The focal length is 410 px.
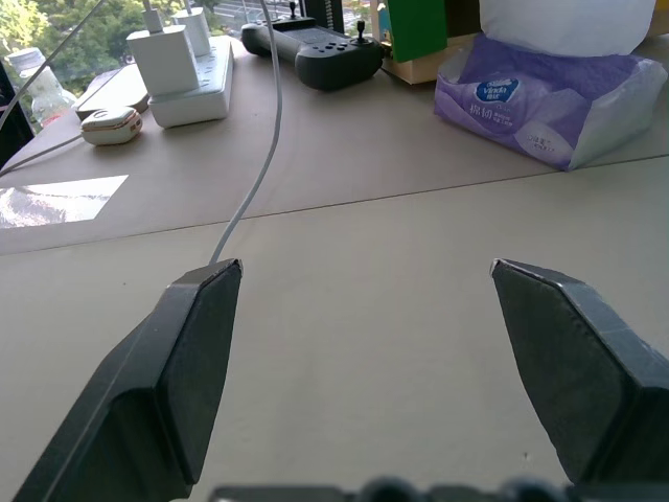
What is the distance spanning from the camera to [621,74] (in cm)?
25.0

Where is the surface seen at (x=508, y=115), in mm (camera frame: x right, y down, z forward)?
(118, -93, 277)

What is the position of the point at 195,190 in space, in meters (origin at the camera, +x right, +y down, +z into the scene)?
(-0.107, -0.048, 0.319)

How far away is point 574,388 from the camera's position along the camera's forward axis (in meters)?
0.07

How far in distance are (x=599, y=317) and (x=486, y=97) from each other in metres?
0.26

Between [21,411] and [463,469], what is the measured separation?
0.625ft

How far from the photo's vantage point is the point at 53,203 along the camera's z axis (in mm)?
333

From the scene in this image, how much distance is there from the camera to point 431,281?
208 mm

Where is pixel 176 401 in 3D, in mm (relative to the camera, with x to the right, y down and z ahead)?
(-25, 23, 64)

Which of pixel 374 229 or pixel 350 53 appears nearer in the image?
pixel 374 229

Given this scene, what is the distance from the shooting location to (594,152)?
259mm

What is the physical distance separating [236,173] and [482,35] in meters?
0.22

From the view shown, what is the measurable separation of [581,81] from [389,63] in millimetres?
200

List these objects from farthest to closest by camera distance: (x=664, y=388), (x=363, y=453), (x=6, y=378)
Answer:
(x=6, y=378) → (x=363, y=453) → (x=664, y=388)

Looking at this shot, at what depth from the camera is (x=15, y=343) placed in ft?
0.71

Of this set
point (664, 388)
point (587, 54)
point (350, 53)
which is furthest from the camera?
point (350, 53)

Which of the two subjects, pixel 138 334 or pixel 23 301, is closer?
pixel 138 334

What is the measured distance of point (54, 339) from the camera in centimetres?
21.5

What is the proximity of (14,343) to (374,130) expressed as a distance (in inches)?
11.75

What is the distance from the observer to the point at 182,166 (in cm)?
36.0

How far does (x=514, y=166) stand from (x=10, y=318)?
0.33 m

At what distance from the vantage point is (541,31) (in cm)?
27.2

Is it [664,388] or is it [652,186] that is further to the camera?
[652,186]
